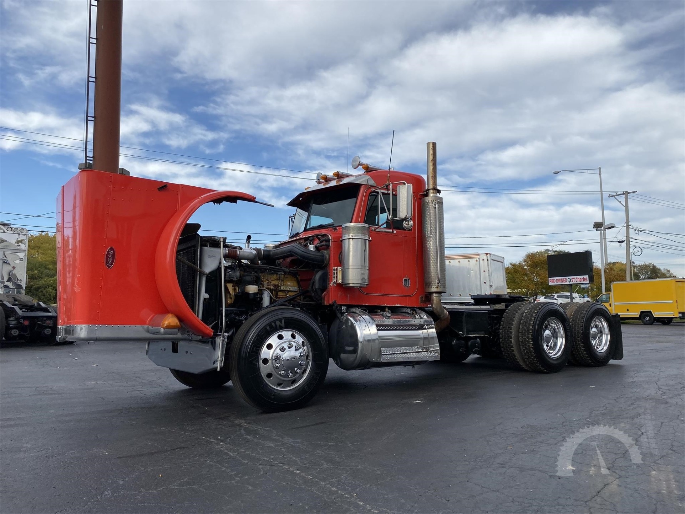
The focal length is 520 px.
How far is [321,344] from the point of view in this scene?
6.46 m

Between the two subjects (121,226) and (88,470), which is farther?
(121,226)

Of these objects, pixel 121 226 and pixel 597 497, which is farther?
pixel 121 226

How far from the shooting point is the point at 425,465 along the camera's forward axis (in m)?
4.15

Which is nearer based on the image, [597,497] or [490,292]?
[597,497]

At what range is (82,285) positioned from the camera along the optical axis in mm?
5270

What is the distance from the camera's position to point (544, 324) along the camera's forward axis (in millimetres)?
9055

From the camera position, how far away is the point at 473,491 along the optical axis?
11.9 feet

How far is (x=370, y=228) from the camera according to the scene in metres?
7.52

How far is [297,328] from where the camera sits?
6289 millimetres

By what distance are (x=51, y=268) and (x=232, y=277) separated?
41518mm

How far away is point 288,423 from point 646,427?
3.66 metres

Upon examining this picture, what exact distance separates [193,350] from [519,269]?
146ft

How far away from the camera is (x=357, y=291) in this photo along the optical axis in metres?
7.39

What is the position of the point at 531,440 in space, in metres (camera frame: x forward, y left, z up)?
(4.83, -1.74, -1.69)

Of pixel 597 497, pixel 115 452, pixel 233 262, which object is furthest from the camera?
pixel 233 262

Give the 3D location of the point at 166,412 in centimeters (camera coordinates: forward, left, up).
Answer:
(624, 209, -185)

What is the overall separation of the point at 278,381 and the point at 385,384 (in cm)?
267

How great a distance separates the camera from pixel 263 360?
6.02 m

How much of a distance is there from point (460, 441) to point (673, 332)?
854 inches

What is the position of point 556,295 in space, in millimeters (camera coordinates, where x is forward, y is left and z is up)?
(46125, -18777, -3341)

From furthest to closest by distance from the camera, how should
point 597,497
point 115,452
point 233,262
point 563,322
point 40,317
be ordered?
point 40,317
point 563,322
point 233,262
point 115,452
point 597,497

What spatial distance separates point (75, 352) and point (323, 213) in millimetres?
10402
